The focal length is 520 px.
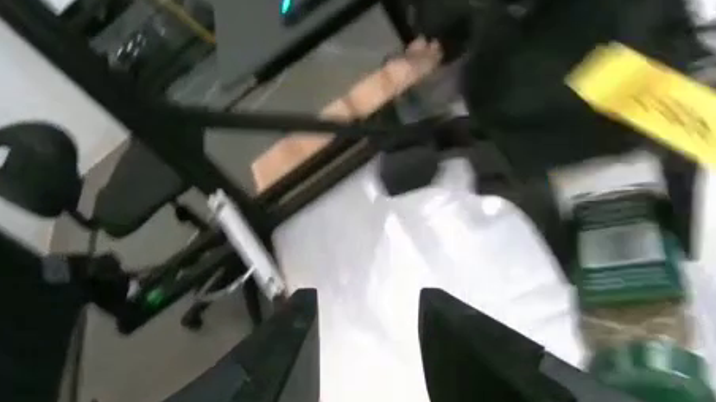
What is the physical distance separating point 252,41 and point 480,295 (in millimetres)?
749

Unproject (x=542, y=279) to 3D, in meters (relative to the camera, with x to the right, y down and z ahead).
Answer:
(0.168, 0.072, 0.480)

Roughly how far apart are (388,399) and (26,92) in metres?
3.28

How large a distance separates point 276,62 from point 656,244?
831mm

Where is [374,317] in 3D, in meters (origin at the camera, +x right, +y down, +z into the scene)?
(0.017, 0.125, 0.549)

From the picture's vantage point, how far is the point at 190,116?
60.3cm

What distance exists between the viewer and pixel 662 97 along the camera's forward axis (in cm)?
15.2

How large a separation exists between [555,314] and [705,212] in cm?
14.8

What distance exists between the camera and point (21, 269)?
101.24 inches

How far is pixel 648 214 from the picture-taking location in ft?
0.78

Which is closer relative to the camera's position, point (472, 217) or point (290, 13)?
point (472, 217)

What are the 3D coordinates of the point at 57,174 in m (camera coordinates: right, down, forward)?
(-0.941, -0.083, 1.557)

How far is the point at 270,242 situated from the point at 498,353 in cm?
66.2

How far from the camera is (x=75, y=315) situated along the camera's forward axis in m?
2.59

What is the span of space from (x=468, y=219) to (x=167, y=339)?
5.938 feet

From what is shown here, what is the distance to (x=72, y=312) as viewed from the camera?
8.540 feet

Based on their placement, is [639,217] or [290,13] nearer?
[639,217]

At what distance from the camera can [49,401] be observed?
6.901 ft

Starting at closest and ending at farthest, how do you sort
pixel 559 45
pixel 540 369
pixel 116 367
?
pixel 540 369
pixel 559 45
pixel 116 367

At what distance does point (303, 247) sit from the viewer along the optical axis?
67.6 cm

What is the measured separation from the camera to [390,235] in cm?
61.0

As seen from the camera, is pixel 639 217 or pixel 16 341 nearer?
pixel 639 217

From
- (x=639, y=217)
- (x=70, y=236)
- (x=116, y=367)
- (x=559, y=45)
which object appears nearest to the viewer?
(x=559, y=45)
